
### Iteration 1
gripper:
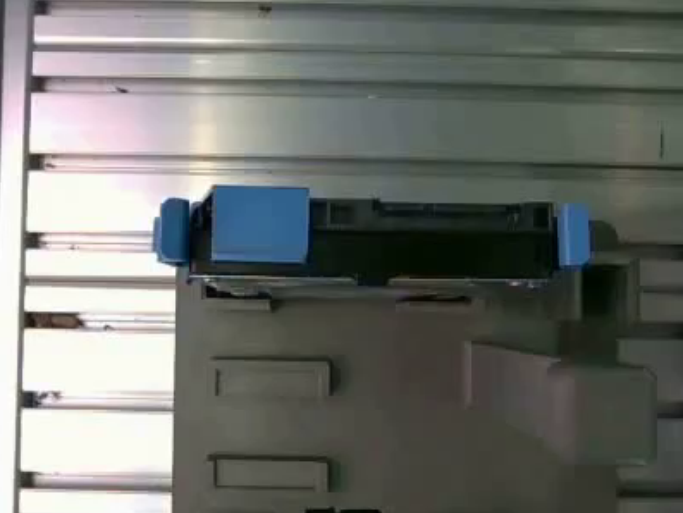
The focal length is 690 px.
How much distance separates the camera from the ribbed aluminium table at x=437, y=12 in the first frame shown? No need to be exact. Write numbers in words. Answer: thirty-five centimetres

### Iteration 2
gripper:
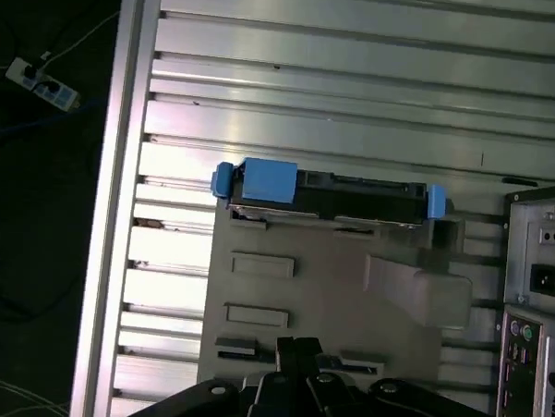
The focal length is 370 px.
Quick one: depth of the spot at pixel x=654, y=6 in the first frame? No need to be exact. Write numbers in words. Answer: thirty-six centimetres
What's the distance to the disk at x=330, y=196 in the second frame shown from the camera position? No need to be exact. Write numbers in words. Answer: nineteen centimetres

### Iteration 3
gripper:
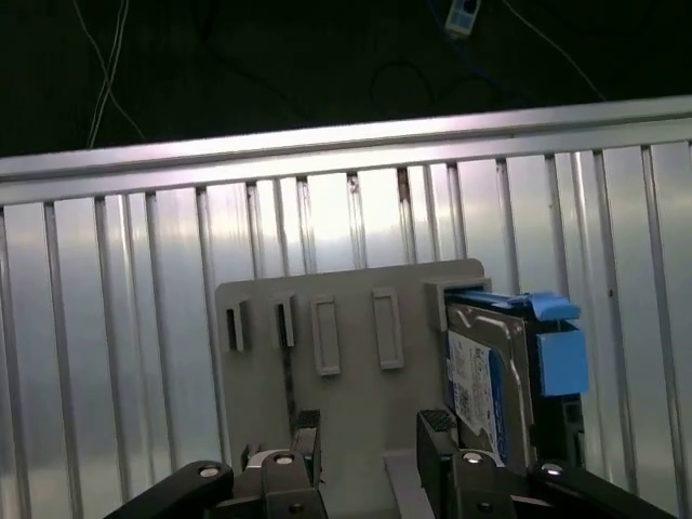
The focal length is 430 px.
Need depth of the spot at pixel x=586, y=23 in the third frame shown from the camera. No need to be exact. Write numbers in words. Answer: one hundred sixteen centimetres
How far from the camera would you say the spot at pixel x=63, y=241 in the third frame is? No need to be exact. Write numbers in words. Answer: thirty-three centimetres
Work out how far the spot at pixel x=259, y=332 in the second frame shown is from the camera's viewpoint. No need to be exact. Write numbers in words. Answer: thirty-two centimetres
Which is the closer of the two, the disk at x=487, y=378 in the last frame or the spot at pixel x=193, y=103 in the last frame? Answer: the disk at x=487, y=378 in the last frame
